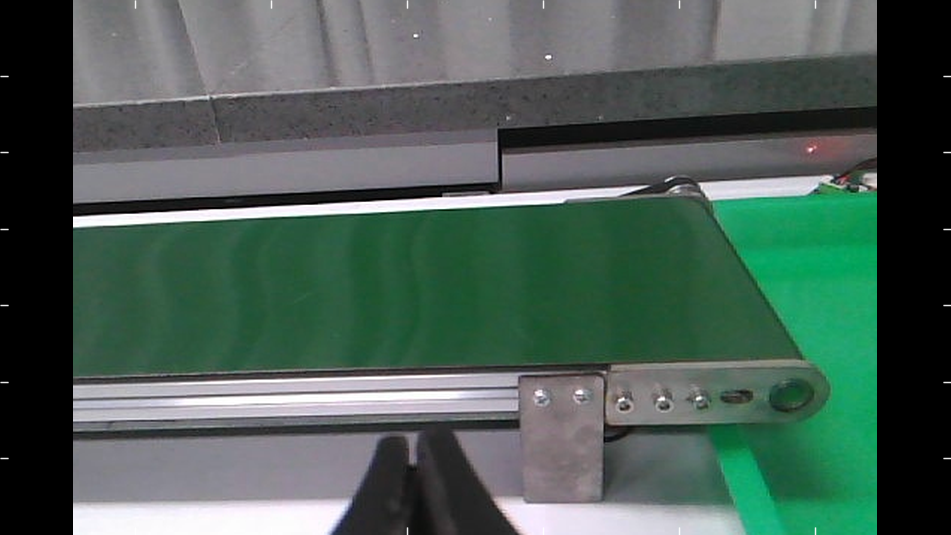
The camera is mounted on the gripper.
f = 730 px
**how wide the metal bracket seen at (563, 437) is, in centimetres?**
~3.3 cm

